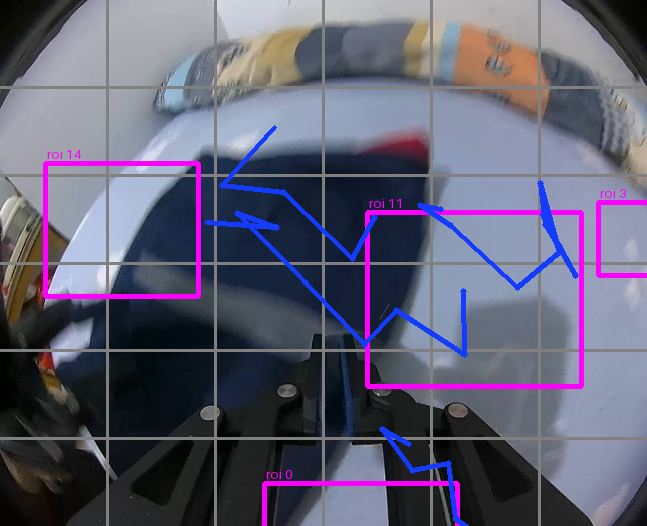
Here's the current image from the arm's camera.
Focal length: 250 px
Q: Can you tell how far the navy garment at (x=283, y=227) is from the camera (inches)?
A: 7.0
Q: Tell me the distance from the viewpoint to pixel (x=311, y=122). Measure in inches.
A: 12.8
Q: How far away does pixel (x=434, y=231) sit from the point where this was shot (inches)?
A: 7.5
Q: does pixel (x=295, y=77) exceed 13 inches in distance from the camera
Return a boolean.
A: True
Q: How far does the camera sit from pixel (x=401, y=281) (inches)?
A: 6.4
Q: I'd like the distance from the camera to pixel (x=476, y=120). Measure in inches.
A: 10.3
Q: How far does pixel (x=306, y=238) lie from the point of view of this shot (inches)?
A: 6.8
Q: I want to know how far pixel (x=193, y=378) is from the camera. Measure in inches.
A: 5.8
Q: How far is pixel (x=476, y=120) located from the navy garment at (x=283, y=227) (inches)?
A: 12.6
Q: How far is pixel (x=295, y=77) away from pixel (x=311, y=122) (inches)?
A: 8.3
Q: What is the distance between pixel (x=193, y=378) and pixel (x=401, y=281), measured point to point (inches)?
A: 6.3
